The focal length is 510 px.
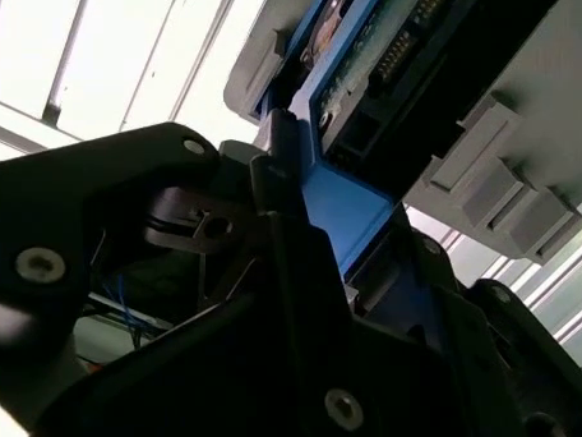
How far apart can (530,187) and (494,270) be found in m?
0.080

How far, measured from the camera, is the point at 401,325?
0.105 metres

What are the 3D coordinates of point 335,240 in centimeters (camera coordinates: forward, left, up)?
(12.6, -1.1, -0.5)

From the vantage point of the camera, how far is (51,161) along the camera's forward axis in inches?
3.30

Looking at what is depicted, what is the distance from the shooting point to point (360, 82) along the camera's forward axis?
0.375ft

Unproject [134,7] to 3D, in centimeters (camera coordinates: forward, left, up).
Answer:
(24.0, 7.6, 10.3)

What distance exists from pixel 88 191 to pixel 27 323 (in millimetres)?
26

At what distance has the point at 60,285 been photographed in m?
0.065

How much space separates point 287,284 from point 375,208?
4.7 cm

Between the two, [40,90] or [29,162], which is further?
[40,90]

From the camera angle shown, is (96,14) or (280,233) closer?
(280,233)

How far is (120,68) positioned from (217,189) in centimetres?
18.3

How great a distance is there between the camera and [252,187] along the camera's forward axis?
10.8 centimetres

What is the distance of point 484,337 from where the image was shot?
0.090 m

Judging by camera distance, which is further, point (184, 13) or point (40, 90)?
point (40, 90)

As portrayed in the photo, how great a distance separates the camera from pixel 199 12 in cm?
24.1

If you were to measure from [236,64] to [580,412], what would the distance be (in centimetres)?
20.9

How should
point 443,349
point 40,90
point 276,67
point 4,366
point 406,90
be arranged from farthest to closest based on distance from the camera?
point 40,90, point 276,67, point 406,90, point 443,349, point 4,366

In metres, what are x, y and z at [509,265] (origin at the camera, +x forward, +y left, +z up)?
(0.322, -0.139, -0.029)

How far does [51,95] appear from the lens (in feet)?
0.873

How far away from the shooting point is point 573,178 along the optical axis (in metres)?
0.281

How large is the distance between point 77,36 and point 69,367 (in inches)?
8.92

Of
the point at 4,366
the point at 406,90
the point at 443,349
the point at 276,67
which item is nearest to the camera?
the point at 4,366
